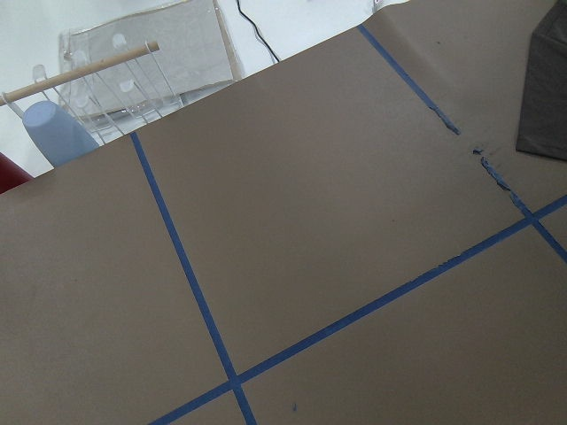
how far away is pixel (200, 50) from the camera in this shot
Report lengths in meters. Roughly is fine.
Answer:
0.82 m
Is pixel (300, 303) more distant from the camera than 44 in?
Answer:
nope
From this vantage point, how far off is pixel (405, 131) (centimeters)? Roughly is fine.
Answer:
58 cm
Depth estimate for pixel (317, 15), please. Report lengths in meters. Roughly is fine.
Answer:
0.84 m
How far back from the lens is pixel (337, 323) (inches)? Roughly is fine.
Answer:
19 in
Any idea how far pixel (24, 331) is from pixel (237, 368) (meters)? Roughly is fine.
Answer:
0.28 m
